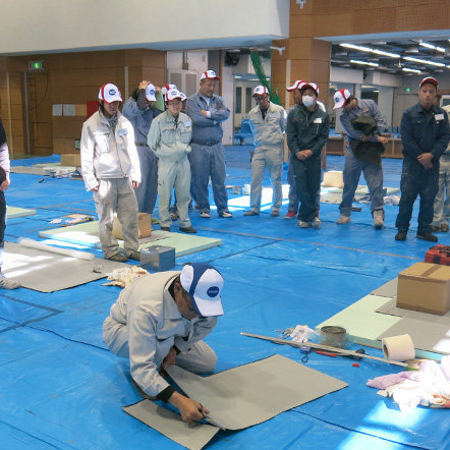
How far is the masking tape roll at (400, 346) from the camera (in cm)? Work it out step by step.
Opposite edges: (382, 348), (414, 348)
Actual size ≈ 18.9 cm
Size in pixels = 414 − 382 = 32 px
Focal length ≈ 590 px
Depth = focal length × actual size ÷ size in pixels = 590 × 18.9 ÷ 32 = 348.5 cm
